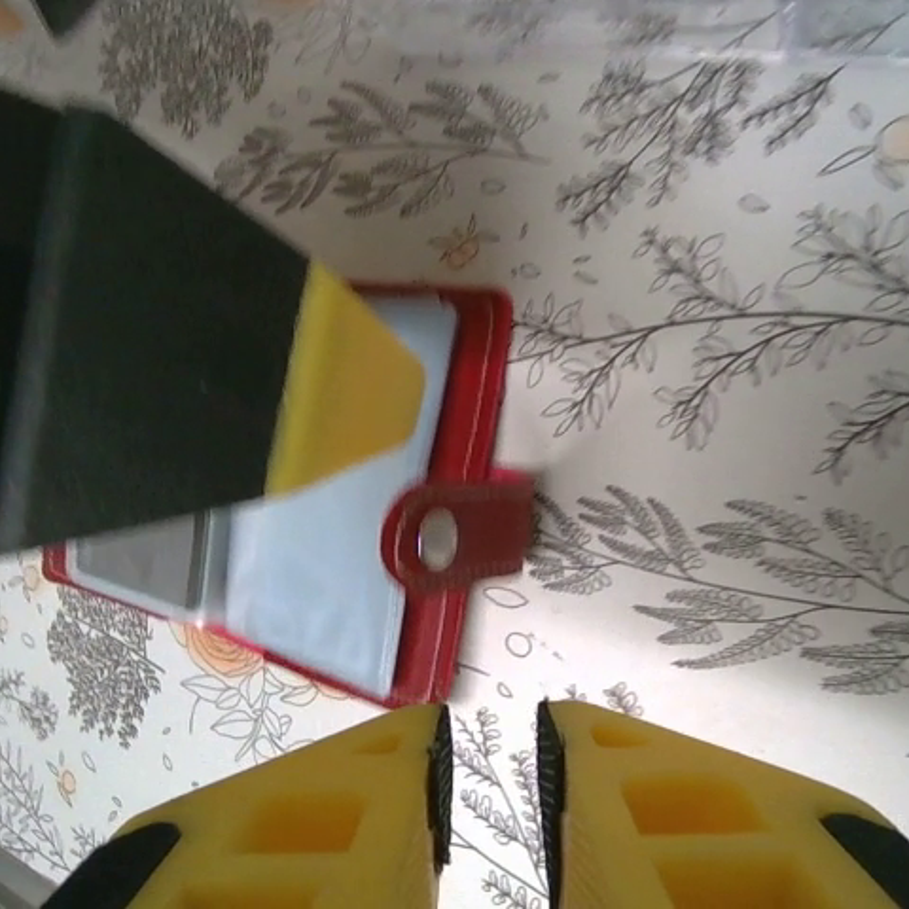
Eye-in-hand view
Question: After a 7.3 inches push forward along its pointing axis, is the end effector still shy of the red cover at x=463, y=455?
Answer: no

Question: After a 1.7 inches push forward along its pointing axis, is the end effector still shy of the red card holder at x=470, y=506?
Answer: yes

